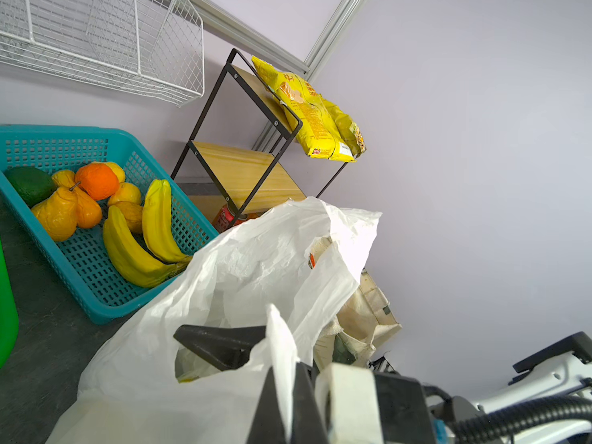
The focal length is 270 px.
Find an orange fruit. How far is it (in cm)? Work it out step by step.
Location: (96, 181)
Edges: (86, 191), (109, 168)
Size in pixels = √((109 − 86)² + (191 − 168)²) = 33 px
True size ≈ 5.7 cm
Distance from the camera = focal length × true size ÷ size in pixels = 270 × 5.7 ÷ 33 = 46.6 cm
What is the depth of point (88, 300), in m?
0.34
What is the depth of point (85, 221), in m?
0.49
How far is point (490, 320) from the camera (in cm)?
65.1
